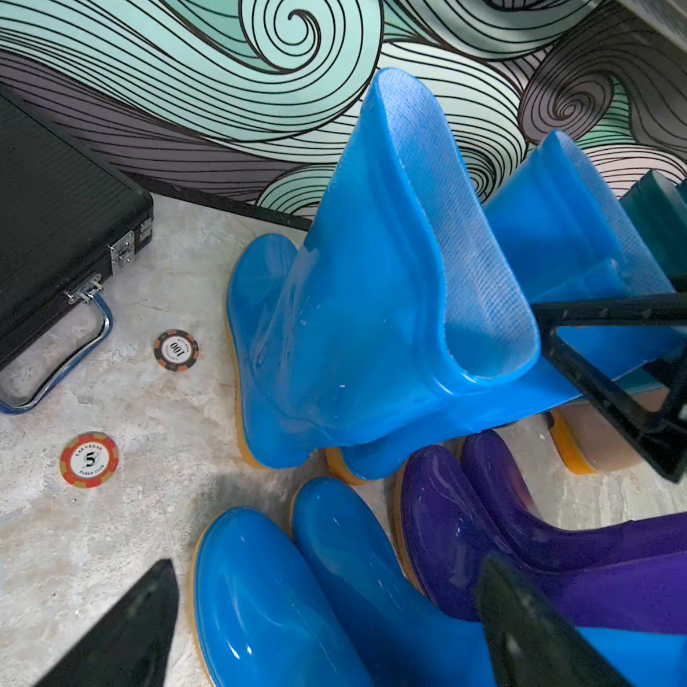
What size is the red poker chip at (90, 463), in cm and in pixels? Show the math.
True size: about 4.1 cm
Edge pixels: (77, 436), (101, 484)
Apparent size = sqrt((101 - 77)^2 + (484 - 436)^2) = 54 px
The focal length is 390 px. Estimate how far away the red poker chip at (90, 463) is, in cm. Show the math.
Depth = focal length * true size / apparent size = 390 * 4.1 / 54 = 29.6 cm
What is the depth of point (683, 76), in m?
0.437
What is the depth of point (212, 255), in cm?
43.7
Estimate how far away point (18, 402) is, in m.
0.305
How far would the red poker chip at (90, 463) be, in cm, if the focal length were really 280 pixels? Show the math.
Depth = focal length * true size / apparent size = 280 * 4.1 / 54 = 21.3 cm
